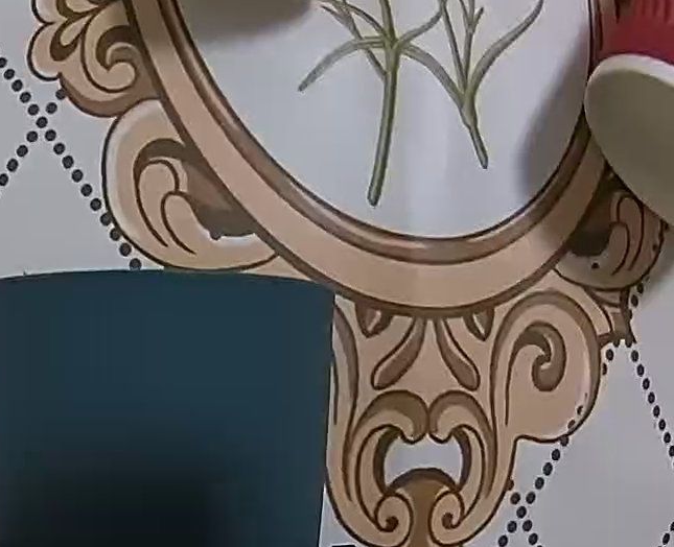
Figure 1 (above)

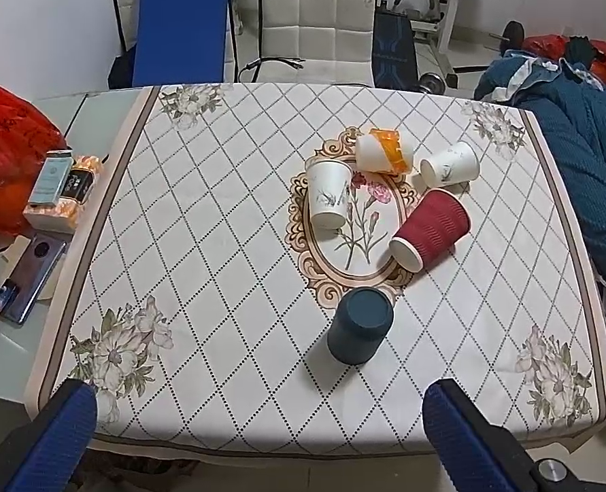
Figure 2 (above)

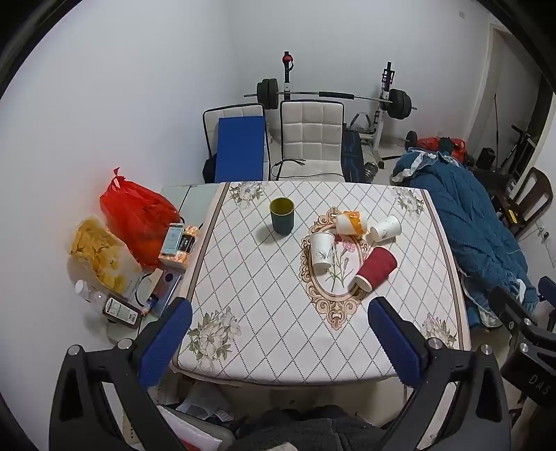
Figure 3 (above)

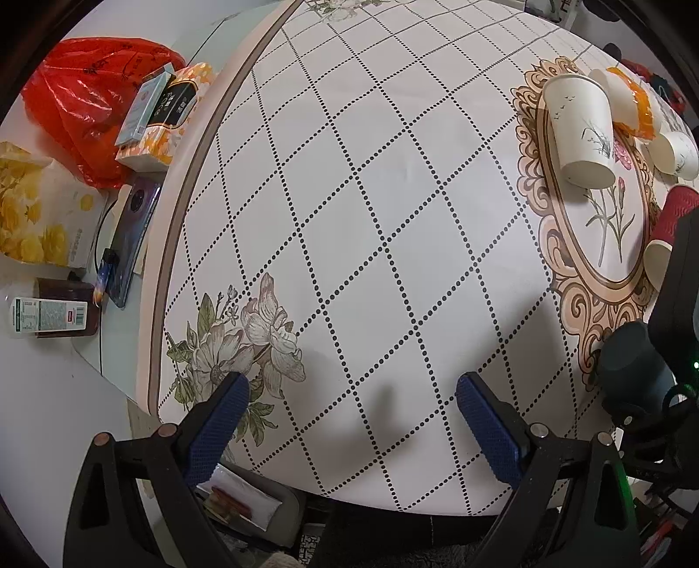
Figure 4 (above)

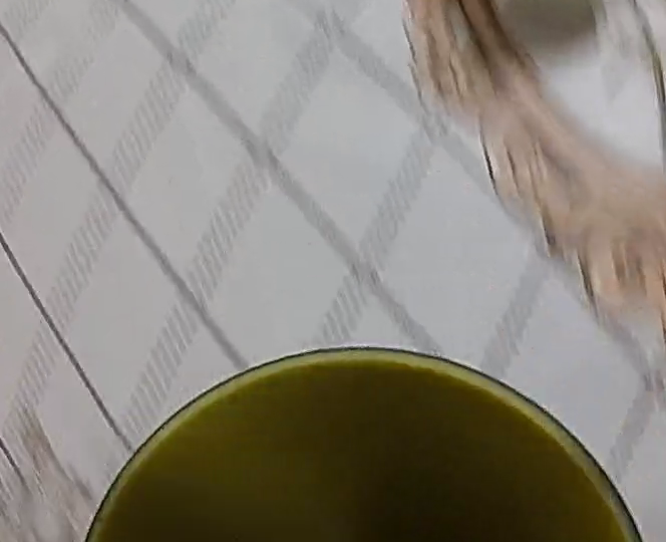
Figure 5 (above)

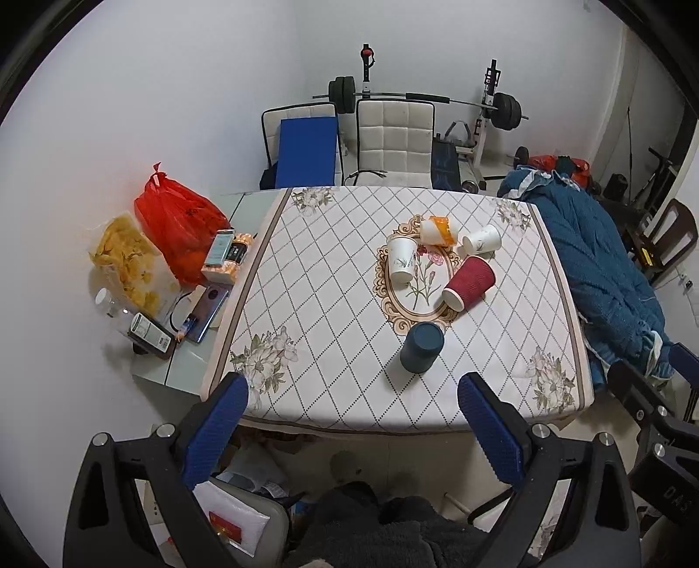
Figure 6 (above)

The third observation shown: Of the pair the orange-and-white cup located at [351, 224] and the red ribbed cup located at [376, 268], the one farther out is the orange-and-white cup.
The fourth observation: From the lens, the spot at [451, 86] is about eighteen centimetres away.
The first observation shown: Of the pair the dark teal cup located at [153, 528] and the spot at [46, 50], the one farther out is the spot at [46, 50].
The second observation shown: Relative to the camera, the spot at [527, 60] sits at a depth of one hundred sixty centimetres.
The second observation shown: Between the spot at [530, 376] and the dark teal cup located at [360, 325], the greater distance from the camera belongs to the spot at [530, 376].
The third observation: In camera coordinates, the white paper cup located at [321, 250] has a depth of fifty-six centimetres.
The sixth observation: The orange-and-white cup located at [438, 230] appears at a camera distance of sixty centimetres.
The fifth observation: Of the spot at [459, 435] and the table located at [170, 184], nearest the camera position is the spot at [459, 435].
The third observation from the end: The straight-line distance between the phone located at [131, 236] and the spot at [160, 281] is eight centimetres.
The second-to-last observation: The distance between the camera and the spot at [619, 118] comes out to twenty-two centimetres.
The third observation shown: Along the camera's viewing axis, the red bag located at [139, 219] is fifty-five centimetres out.
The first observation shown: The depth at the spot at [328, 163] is seventeen centimetres.
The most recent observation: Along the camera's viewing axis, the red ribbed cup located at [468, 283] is fifty-one centimetres out.
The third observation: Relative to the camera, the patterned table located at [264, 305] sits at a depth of fifty-four centimetres.
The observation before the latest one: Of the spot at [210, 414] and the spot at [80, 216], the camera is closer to the spot at [210, 414].
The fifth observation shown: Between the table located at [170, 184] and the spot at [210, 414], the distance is eighteen centimetres.
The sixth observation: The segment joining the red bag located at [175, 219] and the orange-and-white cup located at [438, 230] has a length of sixty-five centimetres.
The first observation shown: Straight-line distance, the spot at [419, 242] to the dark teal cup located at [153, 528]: eleven centimetres.
